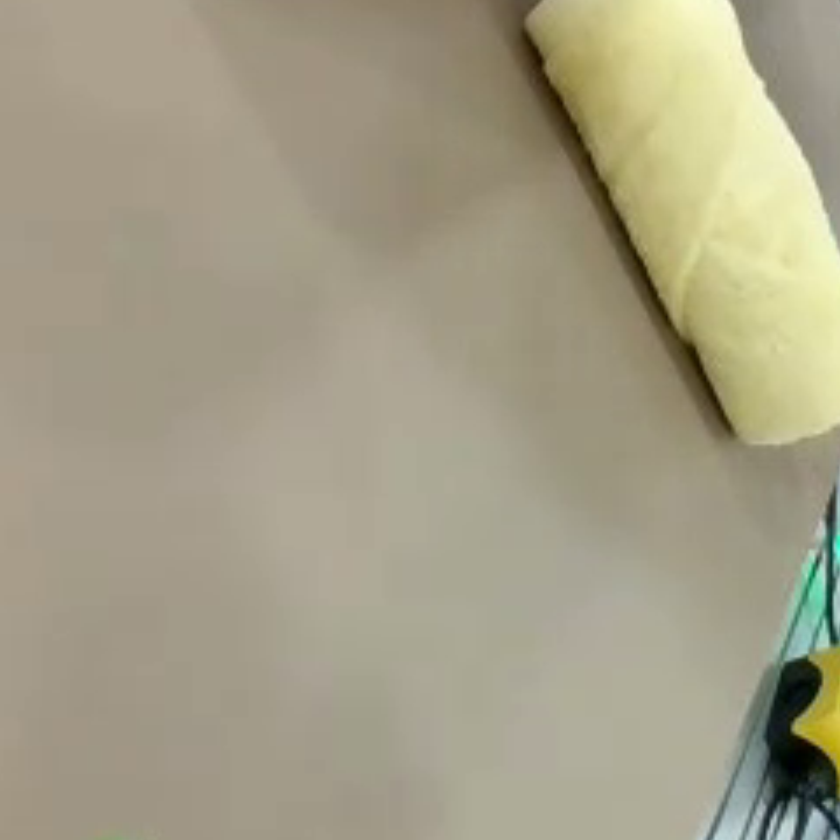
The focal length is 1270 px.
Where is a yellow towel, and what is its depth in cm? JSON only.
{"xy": [708, 176], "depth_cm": 48.9}
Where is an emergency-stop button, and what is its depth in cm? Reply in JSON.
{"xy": [834, 712], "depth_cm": 81.6}
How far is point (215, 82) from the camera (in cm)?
33.7
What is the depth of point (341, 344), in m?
0.351
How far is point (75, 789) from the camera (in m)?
0.243
